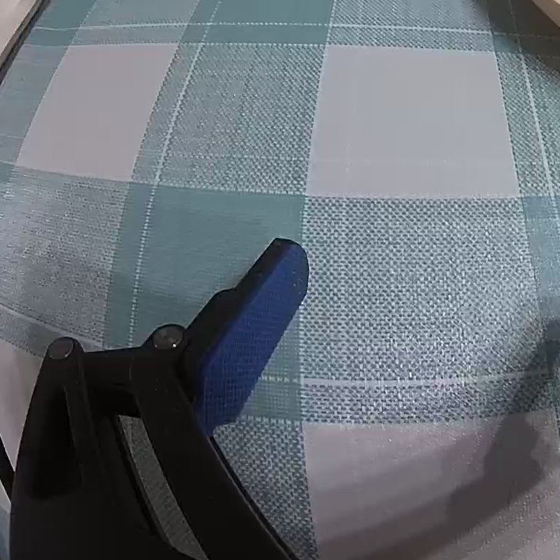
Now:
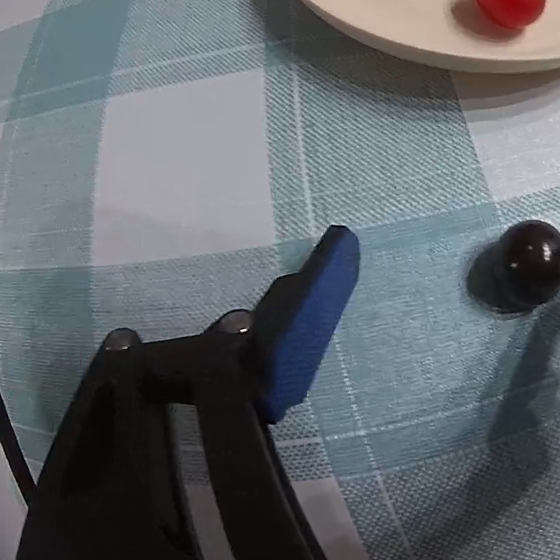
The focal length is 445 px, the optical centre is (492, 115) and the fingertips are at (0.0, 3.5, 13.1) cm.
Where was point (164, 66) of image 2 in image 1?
[390, 30]
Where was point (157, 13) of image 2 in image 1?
out of view
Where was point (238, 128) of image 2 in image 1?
[477, 96]
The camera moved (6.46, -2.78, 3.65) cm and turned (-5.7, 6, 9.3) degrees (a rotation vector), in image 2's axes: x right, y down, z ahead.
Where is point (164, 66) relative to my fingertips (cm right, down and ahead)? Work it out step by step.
Match in image 1: (390, 30)
Lens distortion: too large to triangulate
Depth by eye ≈ 14.9 cm
Right of the camera ≈ -13.8 cm
Down from the camera ≈ -2.1 cm
From the fingertips = (right, down, depth) - fingertips = (-13.8, -2.1, 14.9) - (0.0, 3.5, 13.1) = (-13.8, -5.6, 1.8) cm
Would the fingertips close on that exact spot? no
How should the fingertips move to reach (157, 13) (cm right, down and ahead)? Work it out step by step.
Match in image 1: out of view, so can't triangulate
Depth by eye ≈ 16.2 cm
Right of the camera ≈ -15.9 cm
Down from the camera ≈ -4.9 cm
From the fingertips = (right, down, depth) - fingertips = (-15.9, -4.9, 16.2) - (0.0, 3.5, 13.1) = (-15.9, -8.4, 3.1) cm
Would the fingertips close on that exact spot? no
